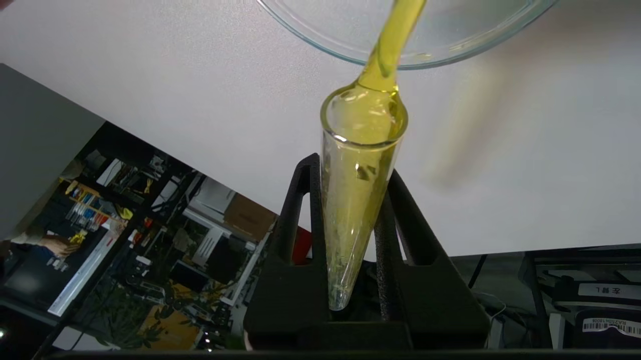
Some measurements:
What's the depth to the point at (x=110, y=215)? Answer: Along the camera's viewing axis, the point at (x=110, y=215) is 204.5 cm out.
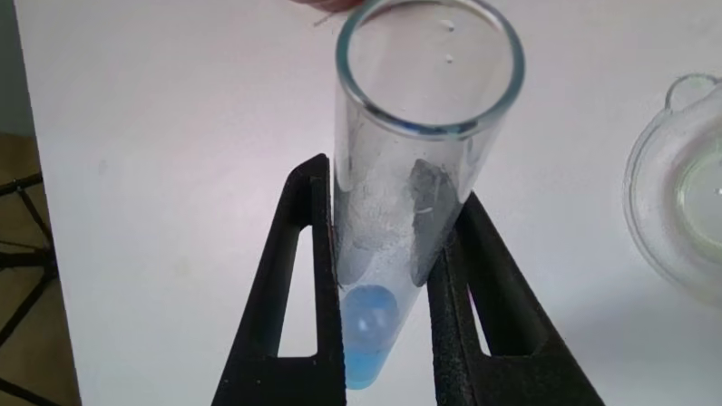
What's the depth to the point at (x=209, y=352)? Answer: Along the camera's viewing axis, the point at (x=209, y=352) is 36.8 cm out.
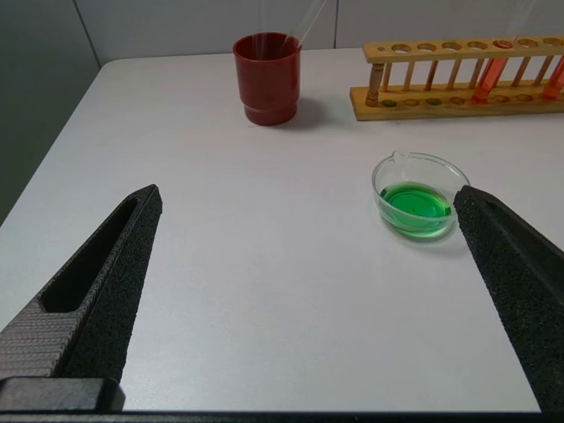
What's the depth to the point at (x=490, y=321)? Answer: Along the camera's viewing axis, the point at (x=490, y=321) is 30.0 cm out.
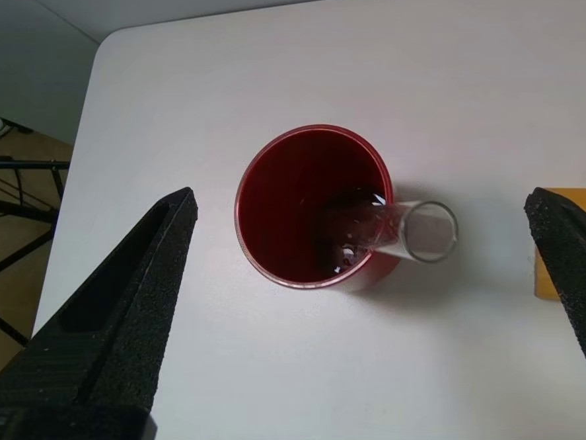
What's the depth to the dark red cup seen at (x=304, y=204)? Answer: Along the camera's viewing axis, the dark red cup seen at (x=304, y=204) is 28.2 cm out.
